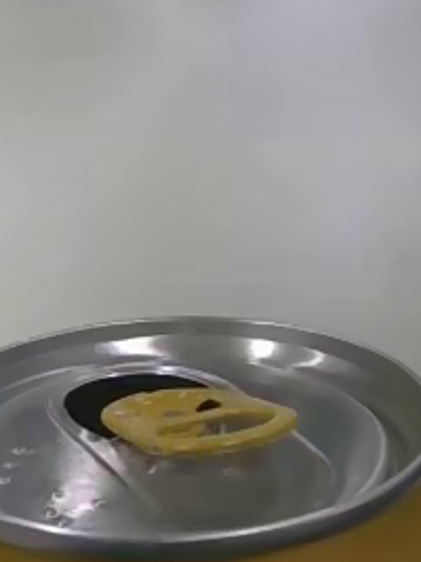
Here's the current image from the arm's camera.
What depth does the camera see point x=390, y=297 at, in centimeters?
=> 32.6
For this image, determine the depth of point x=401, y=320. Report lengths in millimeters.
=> 316
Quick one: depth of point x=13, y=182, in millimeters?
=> 365
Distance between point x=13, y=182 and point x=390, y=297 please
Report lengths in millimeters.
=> 167
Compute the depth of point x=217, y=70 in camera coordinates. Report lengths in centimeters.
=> 45.4
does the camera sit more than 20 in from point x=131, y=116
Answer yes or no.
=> No.
